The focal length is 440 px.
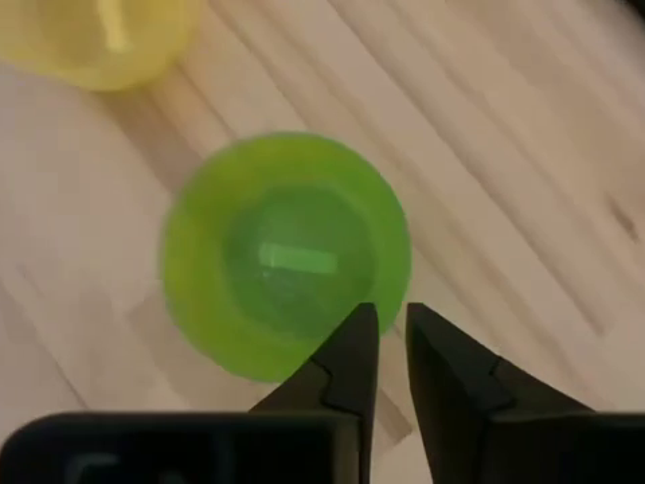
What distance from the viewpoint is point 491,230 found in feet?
0.816

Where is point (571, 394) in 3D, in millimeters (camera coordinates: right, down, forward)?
(142, 87, 236)

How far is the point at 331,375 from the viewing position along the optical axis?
6.9 centimetres

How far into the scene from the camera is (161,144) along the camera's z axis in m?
0.267

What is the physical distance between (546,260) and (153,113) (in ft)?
0.814

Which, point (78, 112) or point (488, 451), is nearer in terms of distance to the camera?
point (488, 451)

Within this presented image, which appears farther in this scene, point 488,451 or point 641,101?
point 641,101

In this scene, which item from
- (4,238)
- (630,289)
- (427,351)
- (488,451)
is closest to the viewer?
(488,451)

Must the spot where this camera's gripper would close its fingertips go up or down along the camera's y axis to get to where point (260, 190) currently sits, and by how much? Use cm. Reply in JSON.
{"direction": "up", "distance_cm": 4.9}

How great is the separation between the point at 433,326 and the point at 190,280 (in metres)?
0.186

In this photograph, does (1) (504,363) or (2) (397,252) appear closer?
(1) (504,363)

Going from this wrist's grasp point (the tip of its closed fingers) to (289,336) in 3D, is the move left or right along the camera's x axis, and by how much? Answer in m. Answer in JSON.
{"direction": "left", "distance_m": 0.037}

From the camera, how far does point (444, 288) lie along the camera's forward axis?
24.9 cm

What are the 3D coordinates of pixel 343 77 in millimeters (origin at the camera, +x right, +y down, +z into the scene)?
(13, -99, 264)

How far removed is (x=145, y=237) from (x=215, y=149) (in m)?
0.065

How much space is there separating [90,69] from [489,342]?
11.38 inches

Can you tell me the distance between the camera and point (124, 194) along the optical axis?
267 millimetres

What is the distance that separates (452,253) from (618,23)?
0.567 feet

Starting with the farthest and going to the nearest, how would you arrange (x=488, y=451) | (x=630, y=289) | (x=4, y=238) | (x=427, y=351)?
(x=4, y=238) > (x=630, y=289) > (x=427, y=351) > (x=488, y=451)

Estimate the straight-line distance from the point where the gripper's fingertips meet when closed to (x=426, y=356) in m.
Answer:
0.022

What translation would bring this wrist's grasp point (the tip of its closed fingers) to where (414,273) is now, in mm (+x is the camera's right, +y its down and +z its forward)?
(35, -1, 143)

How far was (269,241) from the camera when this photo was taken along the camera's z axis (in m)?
0.254

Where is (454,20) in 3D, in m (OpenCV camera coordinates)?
(0.081, -0.135, 0.261)

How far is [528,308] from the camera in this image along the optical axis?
0.796ft

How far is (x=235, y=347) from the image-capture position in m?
0.240

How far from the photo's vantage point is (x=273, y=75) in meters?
0.266
